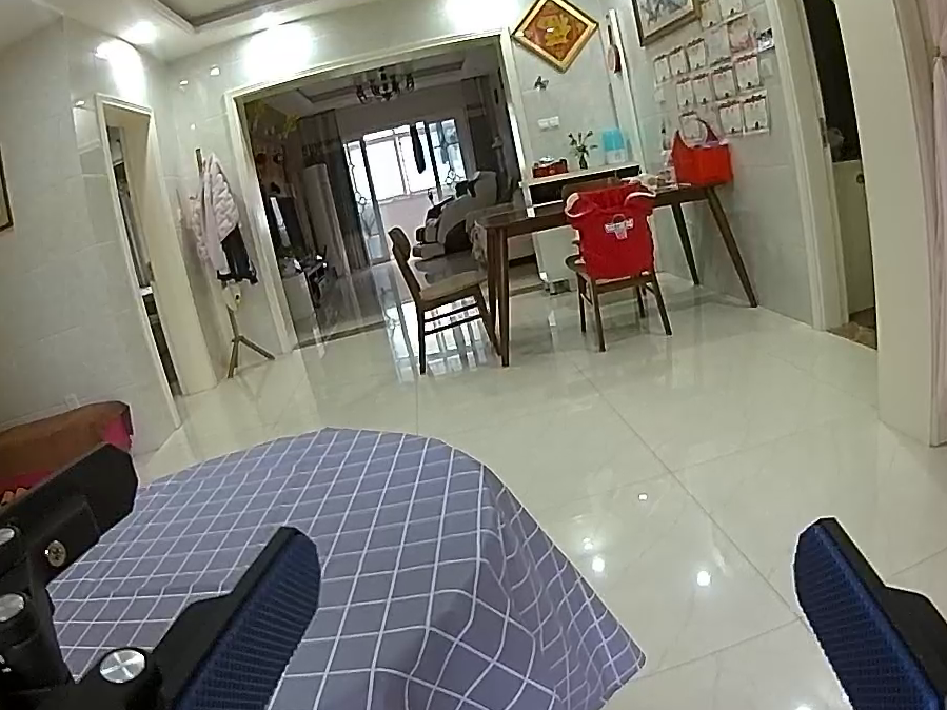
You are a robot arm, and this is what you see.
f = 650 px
[INFO] true width of the red cover at <609, 217>: 1.2 ft.
[INFO] the red cover at <609, 217> camera distance: 9.9 ft.
